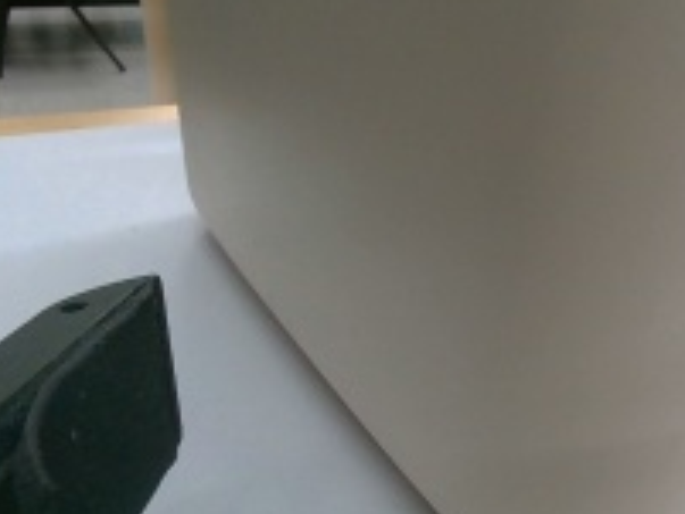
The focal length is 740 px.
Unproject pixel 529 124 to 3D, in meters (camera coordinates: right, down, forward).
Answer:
(0.028, -0.020, 0.107)

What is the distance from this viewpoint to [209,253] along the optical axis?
0.309 metres

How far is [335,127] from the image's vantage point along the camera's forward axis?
0.168 meters

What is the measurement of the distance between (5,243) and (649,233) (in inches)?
10.75

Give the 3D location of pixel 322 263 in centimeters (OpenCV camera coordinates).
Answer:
(-0.5, 0.2, 19.6)

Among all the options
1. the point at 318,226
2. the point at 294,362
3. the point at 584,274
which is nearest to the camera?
the point at 584,274

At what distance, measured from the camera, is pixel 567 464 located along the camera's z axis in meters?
0.131

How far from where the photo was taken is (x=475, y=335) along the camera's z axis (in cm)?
13.3

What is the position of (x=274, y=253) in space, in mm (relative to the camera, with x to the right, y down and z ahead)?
(-20, -1, 231)

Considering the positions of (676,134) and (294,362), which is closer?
(676,134)

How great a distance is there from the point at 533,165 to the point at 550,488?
0.065 m

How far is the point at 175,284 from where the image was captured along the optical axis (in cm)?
28.7

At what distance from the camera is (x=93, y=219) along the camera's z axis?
0.333 m

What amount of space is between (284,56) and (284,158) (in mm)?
29

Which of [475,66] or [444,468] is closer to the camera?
[475,66]

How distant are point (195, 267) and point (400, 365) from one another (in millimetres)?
149

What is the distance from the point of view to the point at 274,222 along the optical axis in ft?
0.734

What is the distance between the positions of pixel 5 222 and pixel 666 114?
29.5 cm

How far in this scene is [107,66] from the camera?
2.868m

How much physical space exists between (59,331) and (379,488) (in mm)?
129

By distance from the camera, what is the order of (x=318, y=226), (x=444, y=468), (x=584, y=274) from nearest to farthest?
(x=584, y=274), (x=444, y=468), (x=318, y=226)

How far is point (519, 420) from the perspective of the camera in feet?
0.430
